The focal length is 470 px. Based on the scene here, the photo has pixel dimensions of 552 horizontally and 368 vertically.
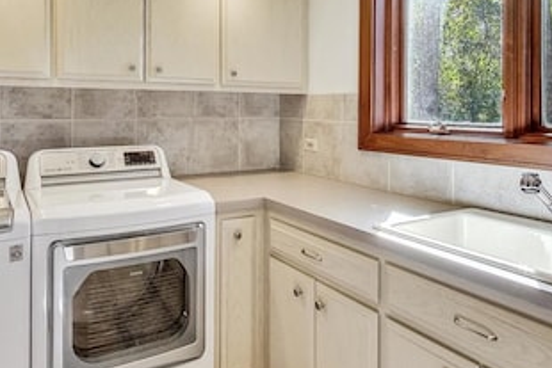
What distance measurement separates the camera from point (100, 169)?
82.1 inches

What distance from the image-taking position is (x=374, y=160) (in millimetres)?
2294

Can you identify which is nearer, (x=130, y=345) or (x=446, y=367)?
(x=446, y=367)

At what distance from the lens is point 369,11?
2.23 m

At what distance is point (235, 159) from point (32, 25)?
1.29 metres

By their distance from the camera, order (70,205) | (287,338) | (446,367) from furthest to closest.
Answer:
(287,338) > (70,205) > (446,367)

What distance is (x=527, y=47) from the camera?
1.73 metres

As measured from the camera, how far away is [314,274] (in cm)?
181

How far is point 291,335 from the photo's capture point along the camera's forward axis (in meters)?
1.99

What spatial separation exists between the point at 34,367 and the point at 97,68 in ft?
3.86

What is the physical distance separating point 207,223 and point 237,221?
8.3 inches

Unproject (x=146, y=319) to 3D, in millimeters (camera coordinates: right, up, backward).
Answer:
(-489, -495, -1779)

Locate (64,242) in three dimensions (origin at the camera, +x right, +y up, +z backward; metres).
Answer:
(-0.70, -0.19, -1.54)

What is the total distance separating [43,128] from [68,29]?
0.51 m

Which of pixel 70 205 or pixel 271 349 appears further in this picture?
pixel 271 349

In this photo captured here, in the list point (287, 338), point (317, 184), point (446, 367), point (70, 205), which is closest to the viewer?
point (446, 367)

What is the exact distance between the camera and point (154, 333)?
1.80 m

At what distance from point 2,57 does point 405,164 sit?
1.74 m

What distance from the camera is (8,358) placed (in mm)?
1473

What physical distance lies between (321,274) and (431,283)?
0.49 meters

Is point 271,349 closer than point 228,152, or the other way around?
point 271,349

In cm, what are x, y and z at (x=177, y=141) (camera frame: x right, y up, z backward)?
(-54, 24, -249)

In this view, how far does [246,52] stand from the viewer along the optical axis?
2.39 metres
